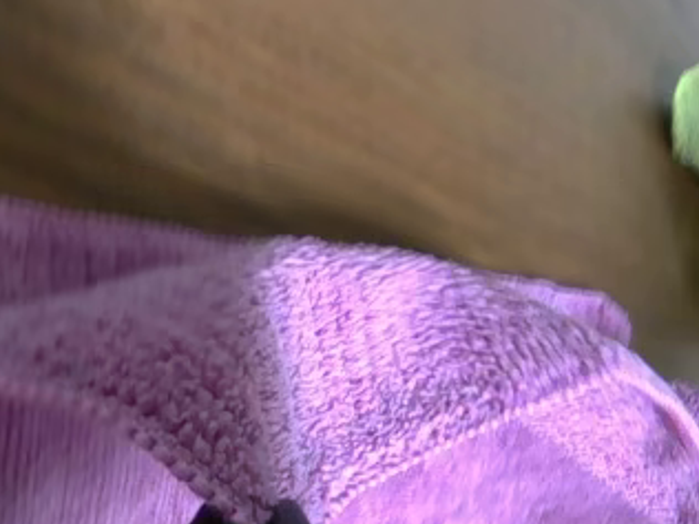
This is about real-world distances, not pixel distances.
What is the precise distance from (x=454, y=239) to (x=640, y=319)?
0.500 ft

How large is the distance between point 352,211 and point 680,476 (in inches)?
5.04

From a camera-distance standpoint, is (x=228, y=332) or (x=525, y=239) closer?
(x=228, y=332)

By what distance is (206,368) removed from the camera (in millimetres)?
107

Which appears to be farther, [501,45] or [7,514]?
[501,45]

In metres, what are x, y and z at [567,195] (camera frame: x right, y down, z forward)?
(0.090, -0.028, 0.319)

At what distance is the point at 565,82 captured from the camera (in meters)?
0.331

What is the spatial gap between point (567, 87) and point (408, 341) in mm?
212

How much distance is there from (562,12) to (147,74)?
0.772 feet

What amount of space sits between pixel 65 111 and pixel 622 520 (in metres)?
0.195

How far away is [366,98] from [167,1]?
7.3 cm

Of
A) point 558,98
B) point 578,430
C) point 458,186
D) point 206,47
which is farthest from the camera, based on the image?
point 558,98

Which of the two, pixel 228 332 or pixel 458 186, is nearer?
pixel 228 332

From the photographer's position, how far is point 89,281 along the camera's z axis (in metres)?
0.143

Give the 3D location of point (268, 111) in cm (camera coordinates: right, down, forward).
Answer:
(-2.2, -4.0, 19.2)

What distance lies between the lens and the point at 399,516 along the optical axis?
0.184m

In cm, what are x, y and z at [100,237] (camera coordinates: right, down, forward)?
(-5.3, -0.5, 14.7)

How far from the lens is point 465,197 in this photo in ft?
0.852

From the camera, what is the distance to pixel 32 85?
0.464 feet

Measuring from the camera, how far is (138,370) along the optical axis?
105mm

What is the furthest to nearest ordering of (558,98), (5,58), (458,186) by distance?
(558,98) → (458,186) → (5,58)

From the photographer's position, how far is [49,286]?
0.136 metres

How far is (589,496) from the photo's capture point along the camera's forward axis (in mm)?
220
